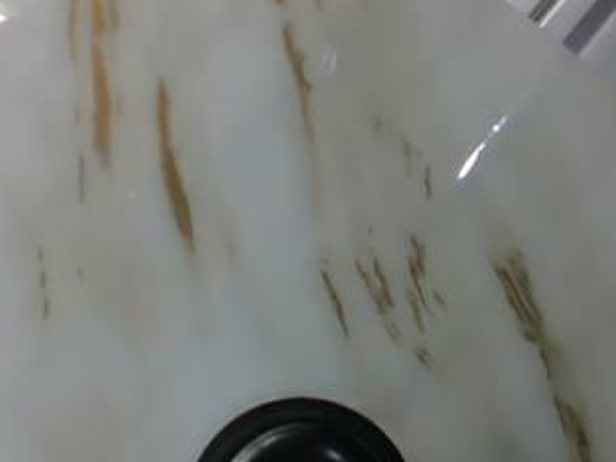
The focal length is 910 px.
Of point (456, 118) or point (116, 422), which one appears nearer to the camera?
point (116, 422)

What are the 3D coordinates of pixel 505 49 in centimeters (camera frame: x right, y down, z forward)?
(8.5, -7.8, 39.3)

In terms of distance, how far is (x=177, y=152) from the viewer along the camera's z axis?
0.38 m

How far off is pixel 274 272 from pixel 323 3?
0.12 metres

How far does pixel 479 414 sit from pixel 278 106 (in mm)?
150

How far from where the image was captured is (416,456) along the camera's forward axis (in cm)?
36.1

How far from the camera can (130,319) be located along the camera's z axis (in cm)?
36.2

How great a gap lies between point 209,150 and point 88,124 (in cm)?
5.1

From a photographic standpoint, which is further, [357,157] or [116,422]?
[357,157]

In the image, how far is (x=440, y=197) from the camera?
14.96 inches

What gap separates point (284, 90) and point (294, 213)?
0.05 m

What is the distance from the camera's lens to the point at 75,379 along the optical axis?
1.170ft

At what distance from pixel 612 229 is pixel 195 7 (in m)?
0.20

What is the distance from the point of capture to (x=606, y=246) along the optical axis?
38.1 centimetres

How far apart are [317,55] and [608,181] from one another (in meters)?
0.13

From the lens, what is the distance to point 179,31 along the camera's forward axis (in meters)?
0.38

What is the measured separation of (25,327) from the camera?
0.36m

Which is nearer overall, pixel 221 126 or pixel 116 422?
pixel 116 422

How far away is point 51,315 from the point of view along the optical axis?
0.36 meters

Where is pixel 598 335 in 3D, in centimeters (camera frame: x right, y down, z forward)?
(11.9, 4.3, 37.5)

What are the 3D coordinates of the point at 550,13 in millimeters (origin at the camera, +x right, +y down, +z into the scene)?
(105, -95, 400)
